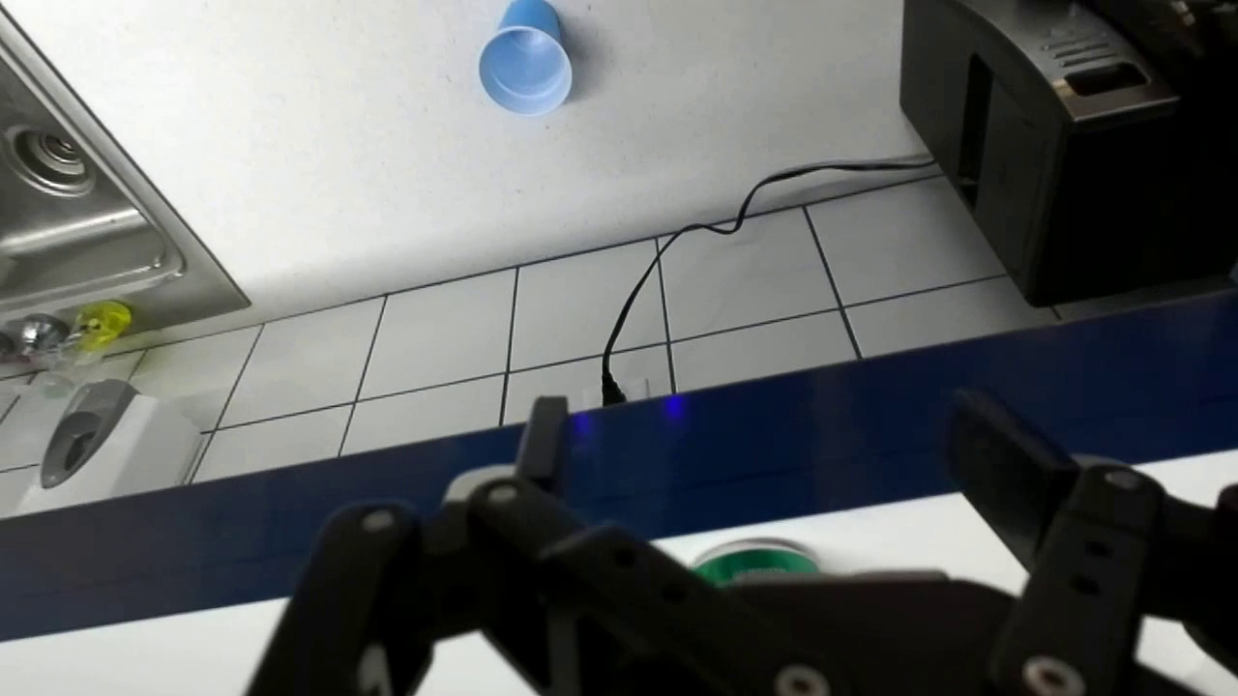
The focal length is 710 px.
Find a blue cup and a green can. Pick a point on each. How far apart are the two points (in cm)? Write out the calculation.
Blue cup: pixel (522, 66), depth ≈ 70.9 cm
Green can: pixel (737, 554), depth ≈ 27.9 cm
Difference in the image plane ≈ 39.2 cm
Depth difference = 70.9 − 27.9 = 43.0 cm
Distance = √(difference in the image plane² + depth difference²) = √(39.2² + 43.0²) = 58.2 cm
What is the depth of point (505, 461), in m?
0.328
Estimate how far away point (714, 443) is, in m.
0.309
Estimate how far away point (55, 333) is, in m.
1.037
